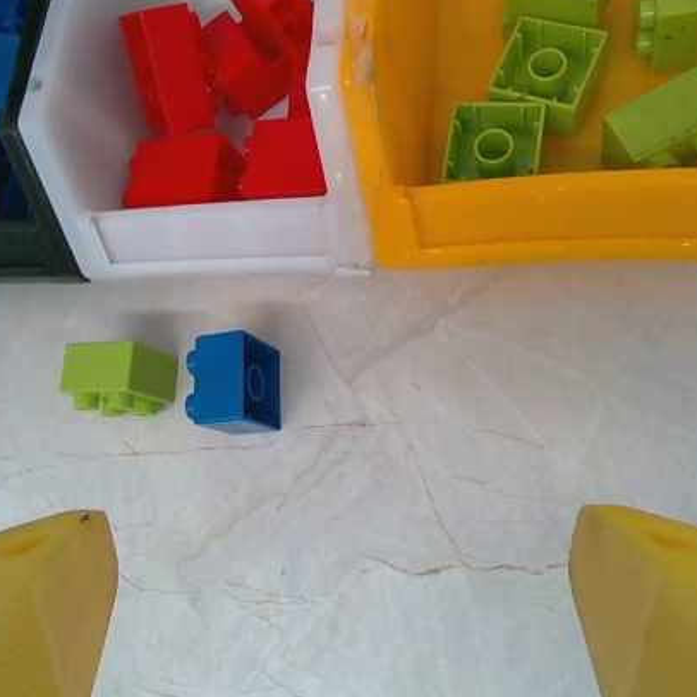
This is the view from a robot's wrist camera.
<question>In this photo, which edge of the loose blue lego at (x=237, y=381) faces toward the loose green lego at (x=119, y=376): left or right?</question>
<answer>left</answer>
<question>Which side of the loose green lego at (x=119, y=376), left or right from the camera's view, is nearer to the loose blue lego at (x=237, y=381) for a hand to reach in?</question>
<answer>right</answer>
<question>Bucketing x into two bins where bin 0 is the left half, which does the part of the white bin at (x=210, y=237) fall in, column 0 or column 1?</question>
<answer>column 0</answer>
